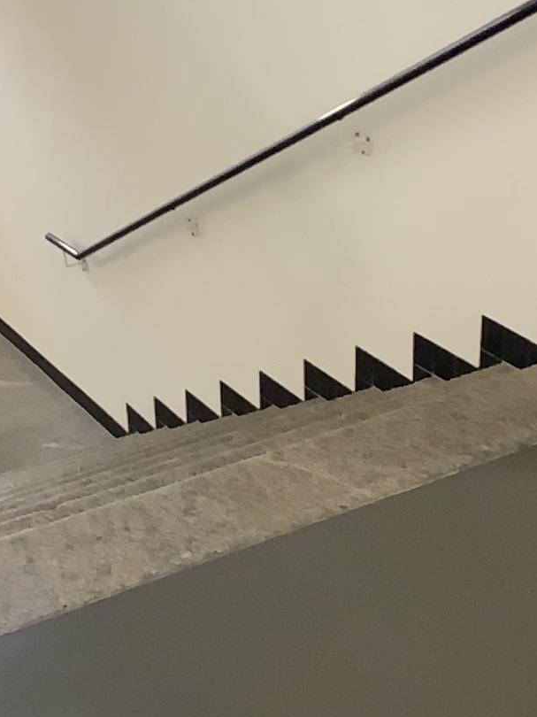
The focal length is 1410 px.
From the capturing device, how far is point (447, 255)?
3.80 metres

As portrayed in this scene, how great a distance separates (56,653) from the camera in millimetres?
2388

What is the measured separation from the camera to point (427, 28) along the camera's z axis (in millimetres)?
3596

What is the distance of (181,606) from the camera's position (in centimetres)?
250

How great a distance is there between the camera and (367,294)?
418cm

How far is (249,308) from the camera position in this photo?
15.9 feet

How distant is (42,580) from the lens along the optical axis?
2567mm

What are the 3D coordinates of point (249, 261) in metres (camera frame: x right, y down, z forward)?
(-0.07, -0.33, 4.75)

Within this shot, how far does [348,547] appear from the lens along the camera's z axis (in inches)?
105

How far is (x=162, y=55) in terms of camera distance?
491cm
